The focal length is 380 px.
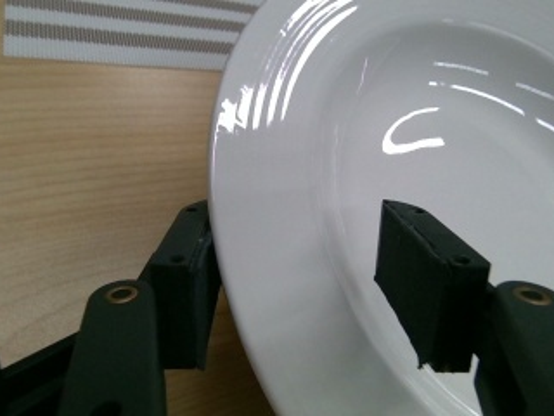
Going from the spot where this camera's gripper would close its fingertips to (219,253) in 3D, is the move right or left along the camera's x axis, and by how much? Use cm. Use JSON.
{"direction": "left", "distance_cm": 2.0}

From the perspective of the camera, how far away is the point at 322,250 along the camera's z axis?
0.09 metres

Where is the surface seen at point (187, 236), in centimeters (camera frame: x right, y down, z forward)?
(-1.9, 0.6, 8.0)

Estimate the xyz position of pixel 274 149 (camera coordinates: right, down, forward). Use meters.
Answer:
(-0.001, -0.015, 0.096)

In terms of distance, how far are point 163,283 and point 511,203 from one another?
16.5 cm

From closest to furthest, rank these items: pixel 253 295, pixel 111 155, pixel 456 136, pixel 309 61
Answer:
pixel 253 295, pixel 309 61, pixel 111 155, pixel 456 136

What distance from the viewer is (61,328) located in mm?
112

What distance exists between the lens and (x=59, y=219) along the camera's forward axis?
0.423 ft

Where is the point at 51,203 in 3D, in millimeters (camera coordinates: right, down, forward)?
(-81, -2, 131)

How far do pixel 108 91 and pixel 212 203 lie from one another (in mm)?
117

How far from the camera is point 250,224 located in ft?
0.28

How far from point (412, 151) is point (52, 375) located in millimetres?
150

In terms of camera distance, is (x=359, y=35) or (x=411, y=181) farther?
(x=411, y=181)

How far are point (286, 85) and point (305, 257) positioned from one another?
4.8 centimetres

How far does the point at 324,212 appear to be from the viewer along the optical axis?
4.04 inches

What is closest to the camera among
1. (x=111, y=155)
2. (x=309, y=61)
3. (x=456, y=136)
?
(x=309, y=61)

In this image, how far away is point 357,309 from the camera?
0.302 feet

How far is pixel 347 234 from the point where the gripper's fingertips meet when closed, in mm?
18

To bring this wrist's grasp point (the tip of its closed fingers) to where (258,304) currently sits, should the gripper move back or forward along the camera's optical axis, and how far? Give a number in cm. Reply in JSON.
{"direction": "back", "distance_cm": 3.2}

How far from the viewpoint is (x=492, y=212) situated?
168 millimetres

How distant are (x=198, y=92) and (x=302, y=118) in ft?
0.33

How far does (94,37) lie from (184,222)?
14.7 centimetres

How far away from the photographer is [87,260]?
0.411ft

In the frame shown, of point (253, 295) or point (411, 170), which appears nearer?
point (253, 295)

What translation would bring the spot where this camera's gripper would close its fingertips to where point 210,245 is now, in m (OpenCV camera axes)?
(-0.022, 0.002, -0.031)

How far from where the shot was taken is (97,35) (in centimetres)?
18.4
